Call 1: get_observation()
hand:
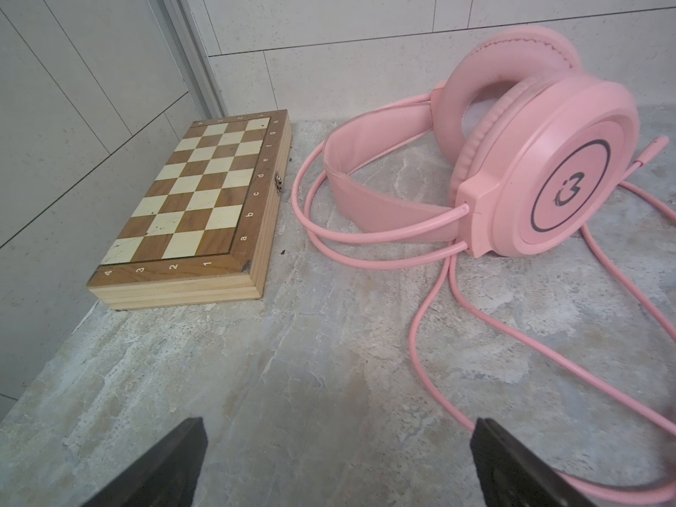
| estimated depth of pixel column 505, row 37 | 208 mm. |
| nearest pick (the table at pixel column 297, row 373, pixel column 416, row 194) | The table at pixel column 297, row 373. |
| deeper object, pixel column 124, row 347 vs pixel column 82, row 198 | Pixel column 82, row 198. |
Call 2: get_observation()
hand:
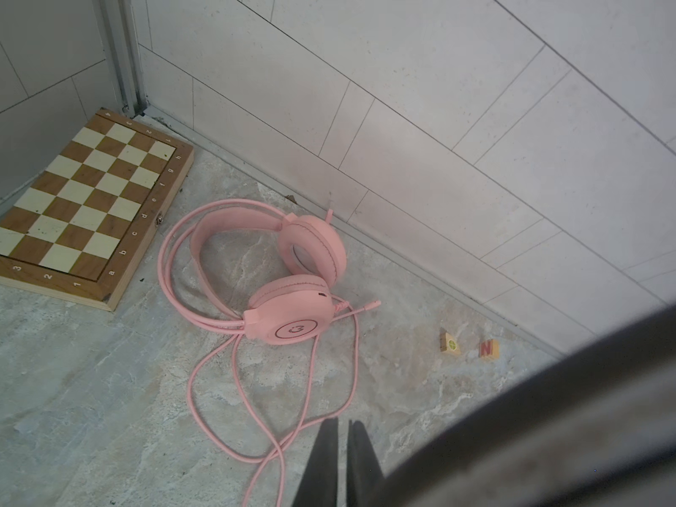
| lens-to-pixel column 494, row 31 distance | 298 mm. |
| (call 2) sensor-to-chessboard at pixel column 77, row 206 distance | 326 mm. |
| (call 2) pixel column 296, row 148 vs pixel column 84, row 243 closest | Pixel column 84, row 243. |
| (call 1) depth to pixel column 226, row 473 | 142 mm. |
